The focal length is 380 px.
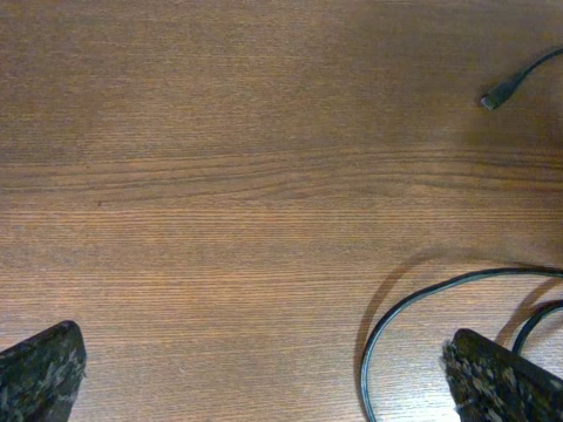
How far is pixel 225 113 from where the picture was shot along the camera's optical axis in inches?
11.84

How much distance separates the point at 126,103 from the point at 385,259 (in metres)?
0.235

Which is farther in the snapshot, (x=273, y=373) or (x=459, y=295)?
(x=459, y=295)

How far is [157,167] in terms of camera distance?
0.288 metres

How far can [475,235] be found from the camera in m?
0.308

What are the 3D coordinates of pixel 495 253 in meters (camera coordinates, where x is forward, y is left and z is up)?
(0.307, -0.172, -0.034)

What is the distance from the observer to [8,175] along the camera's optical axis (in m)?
0.275

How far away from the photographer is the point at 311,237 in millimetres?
293

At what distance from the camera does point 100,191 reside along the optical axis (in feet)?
0.921

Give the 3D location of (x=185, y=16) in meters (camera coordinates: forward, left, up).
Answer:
(0.310, 0.079, 0.160)

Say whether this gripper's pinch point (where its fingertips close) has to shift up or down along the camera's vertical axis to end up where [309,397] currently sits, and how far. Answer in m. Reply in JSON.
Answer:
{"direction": "down", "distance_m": 0.102}

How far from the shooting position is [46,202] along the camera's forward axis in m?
0.275

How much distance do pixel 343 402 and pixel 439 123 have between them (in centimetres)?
23.4

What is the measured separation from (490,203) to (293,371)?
20.7 cm

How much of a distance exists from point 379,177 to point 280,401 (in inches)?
7.28

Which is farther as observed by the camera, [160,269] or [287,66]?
[287,66]

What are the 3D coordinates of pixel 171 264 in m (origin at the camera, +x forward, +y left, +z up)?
(0.279, 0.081, -0.039)

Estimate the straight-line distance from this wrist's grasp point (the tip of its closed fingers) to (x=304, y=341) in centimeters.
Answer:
19.7

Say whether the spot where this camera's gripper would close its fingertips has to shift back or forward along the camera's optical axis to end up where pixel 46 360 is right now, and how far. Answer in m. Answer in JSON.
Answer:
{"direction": "back", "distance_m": 0.018}

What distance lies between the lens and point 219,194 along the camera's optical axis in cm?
29.0

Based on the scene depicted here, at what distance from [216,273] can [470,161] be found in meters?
0.226

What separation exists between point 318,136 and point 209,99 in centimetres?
9.2

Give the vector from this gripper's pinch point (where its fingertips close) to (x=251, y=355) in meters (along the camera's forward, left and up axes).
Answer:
(0.180, 0.019, -0.071)

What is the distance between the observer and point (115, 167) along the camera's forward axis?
0.285 metres

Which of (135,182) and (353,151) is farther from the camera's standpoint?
(353,151)
